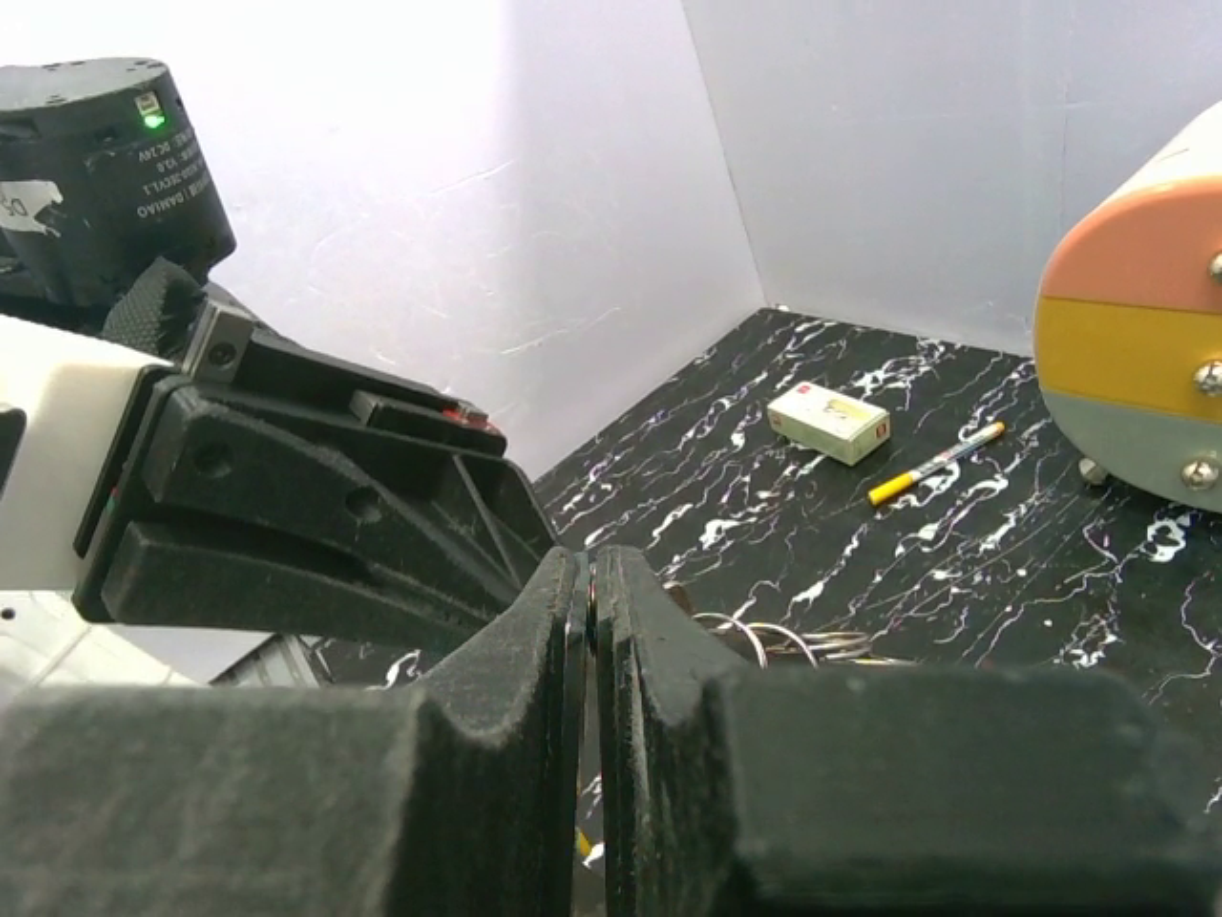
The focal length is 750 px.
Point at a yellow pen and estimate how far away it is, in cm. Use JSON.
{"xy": [898, 486], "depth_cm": 65.8}
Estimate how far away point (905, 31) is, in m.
0.674
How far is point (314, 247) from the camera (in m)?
0.720
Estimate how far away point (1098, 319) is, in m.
0.490
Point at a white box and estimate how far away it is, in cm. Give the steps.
Location: (829, 421)
Edge pixels: (777, 399), (881, 443)
Size in the image = √((881 − 777)² + (443 − 399)²) = 113 px
Real size ≈ 11.5 cm
Distance = focal length × real size ÷ size in the image = 750 × 11.5 ÷ 113 = 76.3 cm
